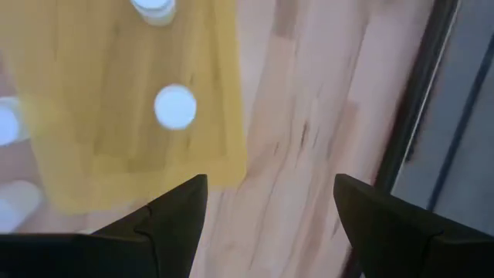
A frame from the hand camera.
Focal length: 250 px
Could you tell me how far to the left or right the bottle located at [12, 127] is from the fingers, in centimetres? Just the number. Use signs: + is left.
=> 20.1
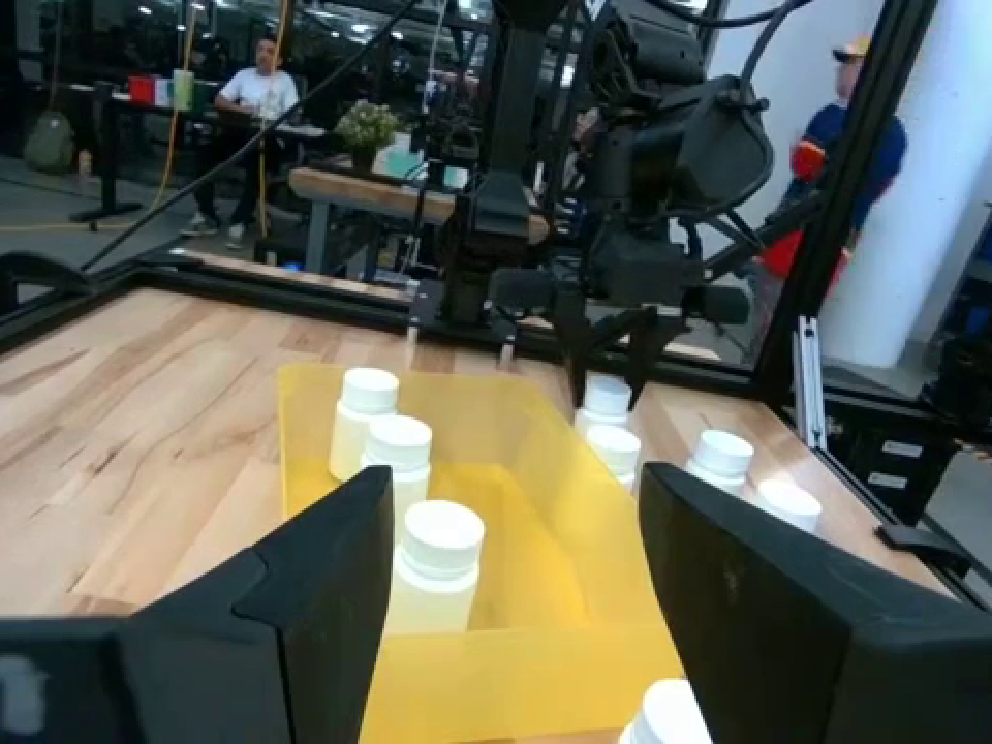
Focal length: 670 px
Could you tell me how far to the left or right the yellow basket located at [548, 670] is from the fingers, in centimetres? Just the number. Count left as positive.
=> -2.3
